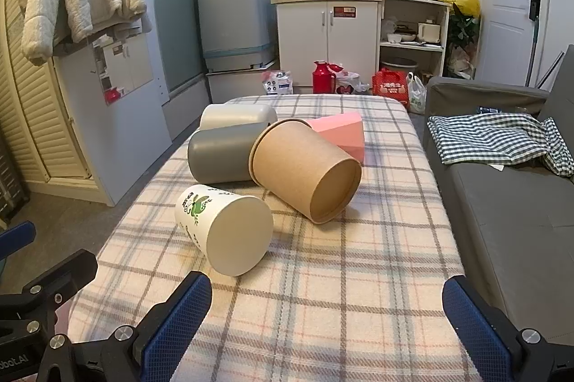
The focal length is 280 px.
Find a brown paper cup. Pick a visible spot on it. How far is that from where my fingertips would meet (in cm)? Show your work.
Where the fingertips would meet: at (330, 271), depth ≈ 12.9 cm
Brown paper cup: at (317, 178), depth ≈ 24.1 cm
Forward = object depth - fingertip depth = 24.1 - 12.9 = 11.2 cm
Right of the fingertips ≈ -1.1 cm
Down from the fingertips ≈ -5.1 cm
Total distance = √(forward² + right² + down²) = √(11.2² + (-1.1)² + (-5.1)²) = 12.4 cm
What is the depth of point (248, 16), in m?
1.55
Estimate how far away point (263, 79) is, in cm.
183.9
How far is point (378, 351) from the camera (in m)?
0.18
